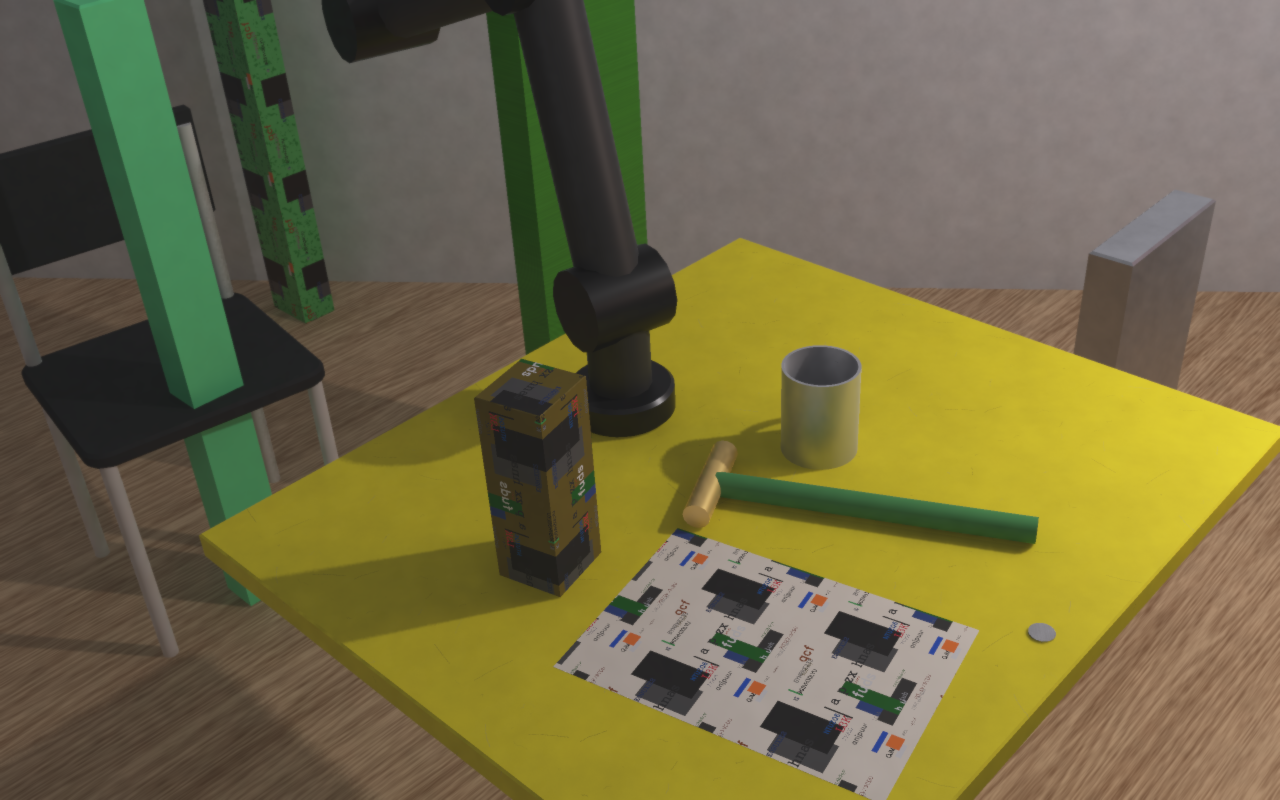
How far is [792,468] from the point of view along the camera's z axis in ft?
4.30

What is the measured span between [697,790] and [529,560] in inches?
10.93

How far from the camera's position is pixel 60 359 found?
241.4 cm

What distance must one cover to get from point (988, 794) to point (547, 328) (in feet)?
3.57

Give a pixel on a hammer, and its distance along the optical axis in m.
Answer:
[844,502], 1.226 m

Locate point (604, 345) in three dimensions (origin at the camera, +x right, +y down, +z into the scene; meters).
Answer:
(-0.036, -0.056, 1.319)

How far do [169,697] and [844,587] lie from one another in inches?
62.16

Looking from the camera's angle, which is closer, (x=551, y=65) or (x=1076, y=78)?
(x=551, y=65)

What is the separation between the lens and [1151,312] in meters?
2.13

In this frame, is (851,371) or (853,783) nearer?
(853,783)

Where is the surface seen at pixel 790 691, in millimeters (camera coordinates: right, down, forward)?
(123, 238, 1055)

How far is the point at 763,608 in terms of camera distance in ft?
3.74

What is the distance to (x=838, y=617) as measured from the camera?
1.12m

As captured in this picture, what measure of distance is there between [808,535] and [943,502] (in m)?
0.14

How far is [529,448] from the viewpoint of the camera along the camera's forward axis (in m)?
1.08

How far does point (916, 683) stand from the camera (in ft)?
3.46

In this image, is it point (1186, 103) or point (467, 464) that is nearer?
point (467, 464)

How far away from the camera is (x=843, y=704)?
1.04 metres
